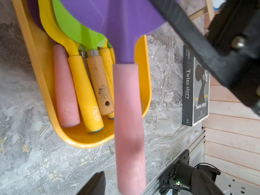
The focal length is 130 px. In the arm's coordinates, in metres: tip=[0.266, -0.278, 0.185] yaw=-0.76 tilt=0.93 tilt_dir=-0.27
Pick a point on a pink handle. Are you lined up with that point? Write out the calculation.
Pink handle: at (128, 123)
Going straight down, the gripper lands at: (143, 173)
Gap right in the picture ~ -0.013 m
Gap up in the picture ~ 0.037 m
Picture right, in the arm's axes = (cos(yaw), sin(yaw)) = (cos(-0.76), sin(-0.76)) = (0.725, -0.689)
Picture up, in the arm's axes = (-sin(yaw), cos(yaw)) = (0.689, 0.725)
Move = gap right * picture right + gap up * picture up = -0.013 * (0.725, -0.689) + 0.037 * (0.689, 0.725) = (0.016, 0.036) m
New position = tip + move = (0.266, -0.278) + (0.016, 0.036) = (0.282, -0.242) m
Distance to move = sqrt(0.016**2 + 0.036**2) = 0.039 m
Lined up (within 0.02 m)? 0.039 >= 0.02, so no
